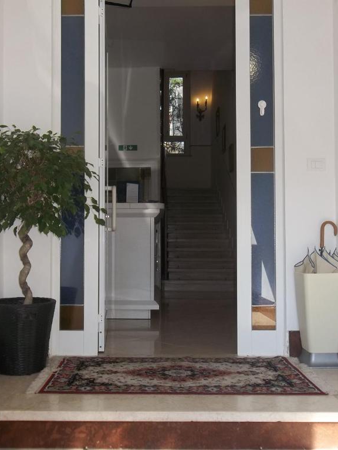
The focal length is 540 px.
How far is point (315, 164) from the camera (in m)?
4.07
